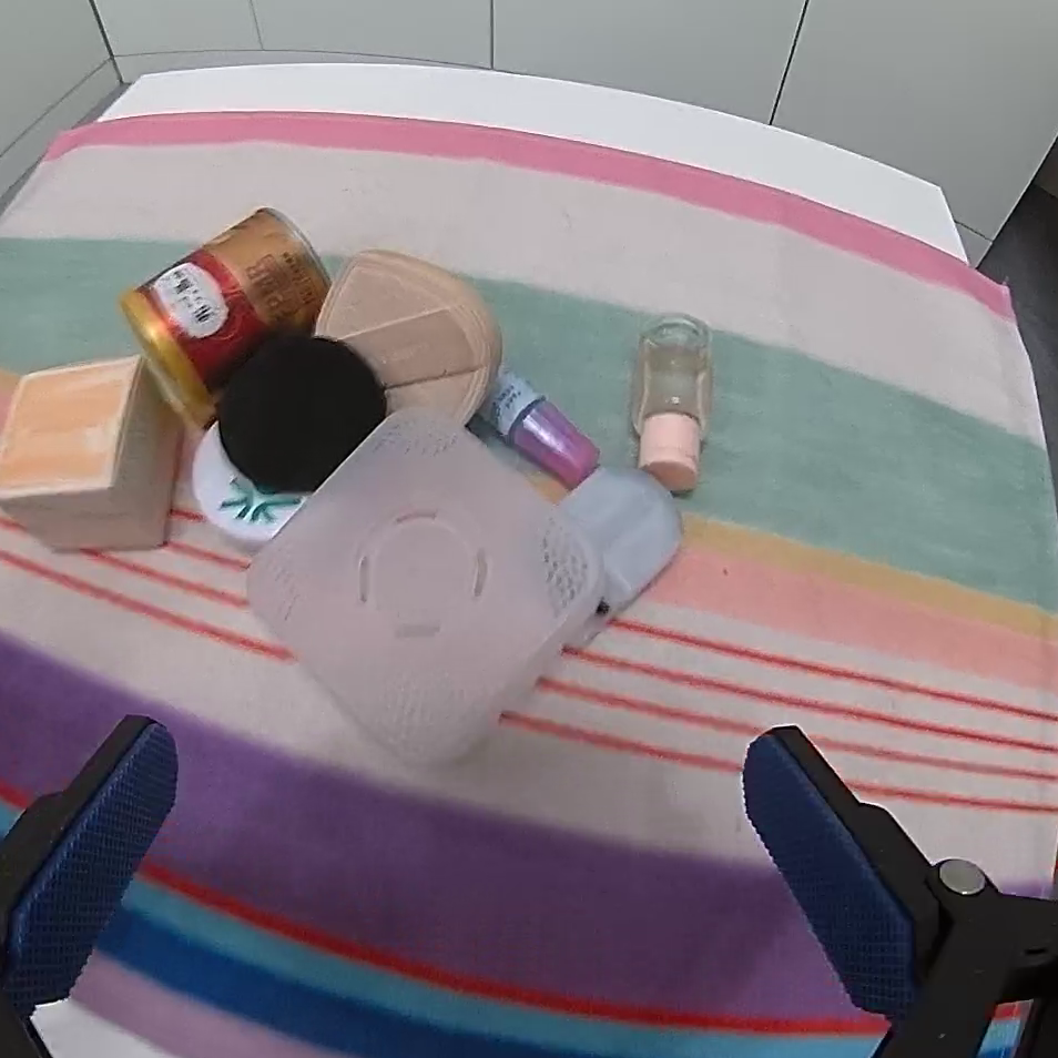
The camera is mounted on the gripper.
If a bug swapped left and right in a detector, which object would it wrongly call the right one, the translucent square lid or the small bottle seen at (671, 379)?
The translucent square lid
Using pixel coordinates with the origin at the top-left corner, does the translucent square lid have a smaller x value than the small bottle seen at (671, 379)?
Yes
